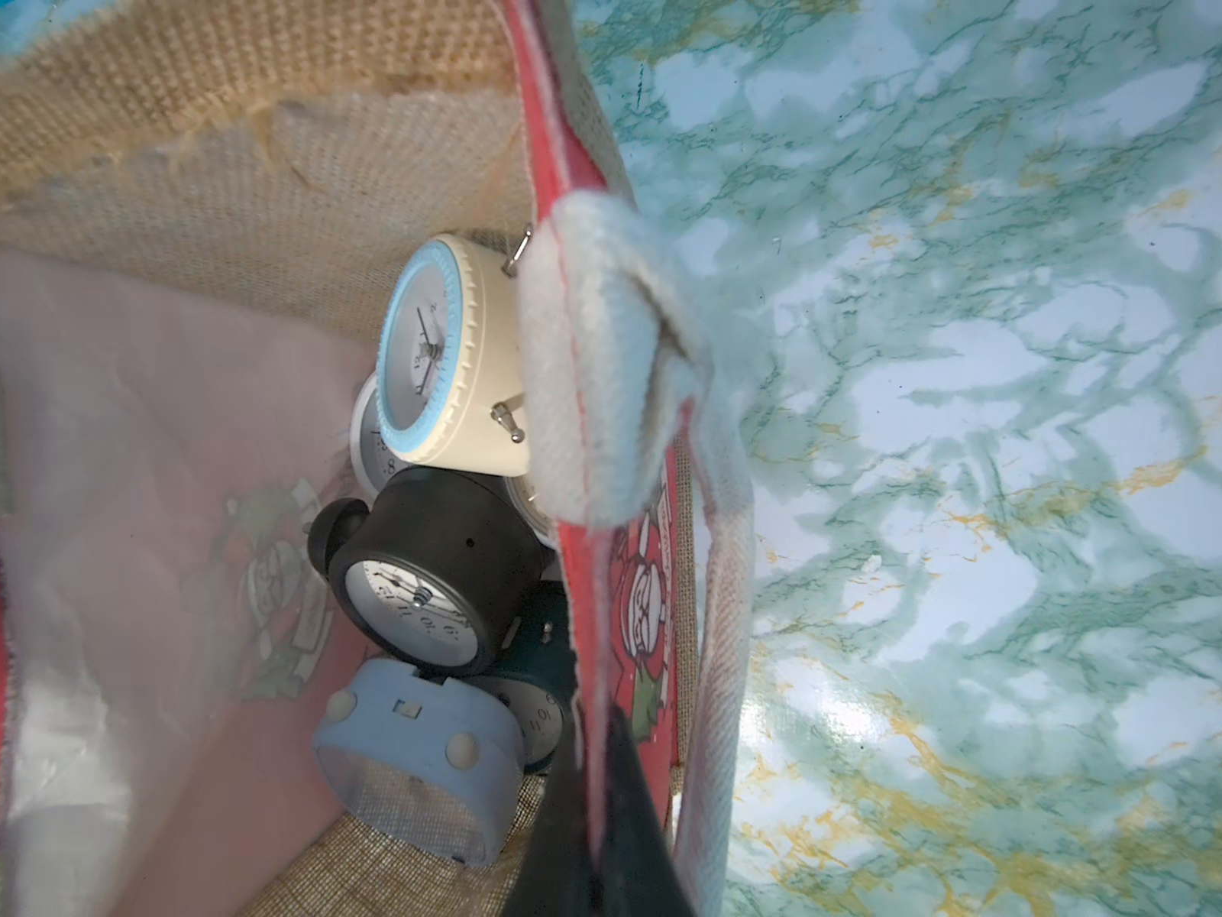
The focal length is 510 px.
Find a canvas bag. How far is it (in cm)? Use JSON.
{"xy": [233, 150], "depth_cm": 10.8}
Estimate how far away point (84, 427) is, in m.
0.149
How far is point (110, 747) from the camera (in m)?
0.153
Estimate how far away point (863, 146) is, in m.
0.274
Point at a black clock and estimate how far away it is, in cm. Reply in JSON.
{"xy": [431, 565], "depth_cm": 20.9}
